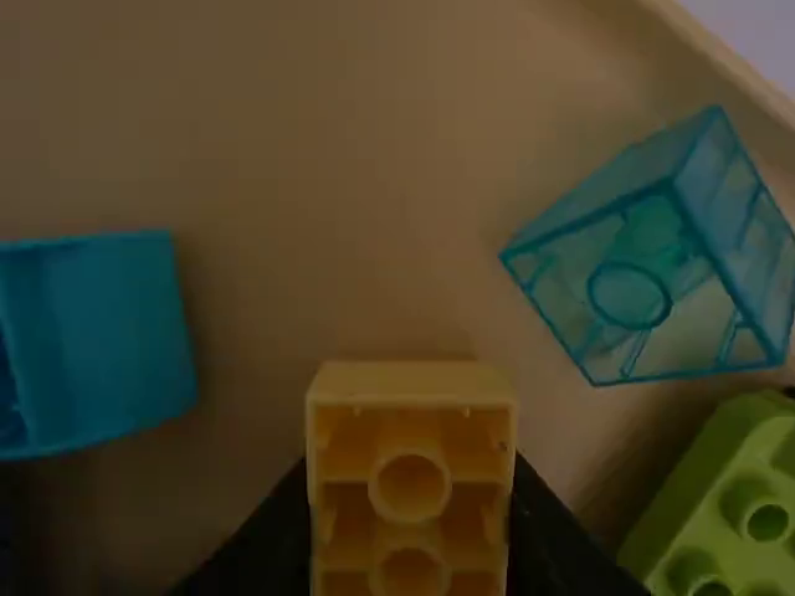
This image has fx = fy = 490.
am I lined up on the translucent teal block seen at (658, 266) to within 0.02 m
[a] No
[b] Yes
[a] No

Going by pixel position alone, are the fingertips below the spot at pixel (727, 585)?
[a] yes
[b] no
[b] no

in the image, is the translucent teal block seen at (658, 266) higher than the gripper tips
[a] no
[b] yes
[b] yes

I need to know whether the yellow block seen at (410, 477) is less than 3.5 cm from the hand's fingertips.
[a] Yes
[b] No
[a] Yes

